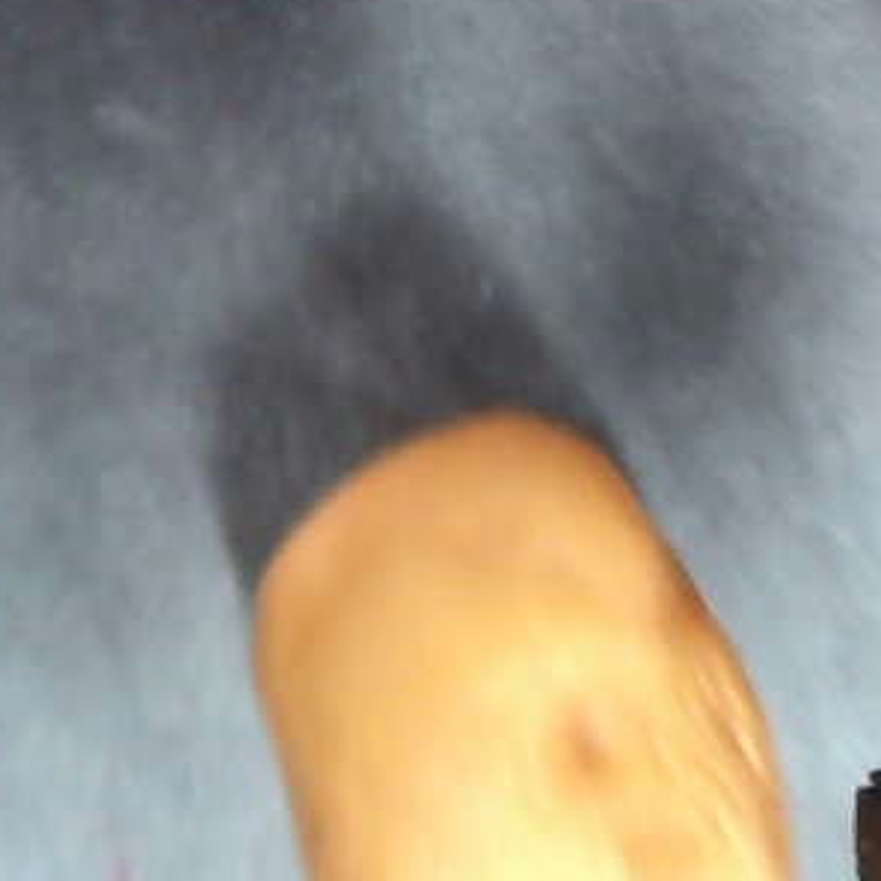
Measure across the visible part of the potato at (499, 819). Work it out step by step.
Real size ≈ 5.2 cm
Opposite edges: (307, 868), (770, 751)
Apparent size = √((770 - 307)² + (868 - 751)²) = 478 px
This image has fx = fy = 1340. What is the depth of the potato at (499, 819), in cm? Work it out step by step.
Distance = focal length × real size / apparent size = 1340 × 5.2 / 478 = 14.6 cm
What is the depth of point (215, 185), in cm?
17.8
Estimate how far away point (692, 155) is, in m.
0.186
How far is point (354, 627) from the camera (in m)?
0.141
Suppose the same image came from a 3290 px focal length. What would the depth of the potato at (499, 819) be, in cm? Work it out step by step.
Distance = focal length × real size / apparent size = 3290 × 5.2 / 478 = 35.8 cm
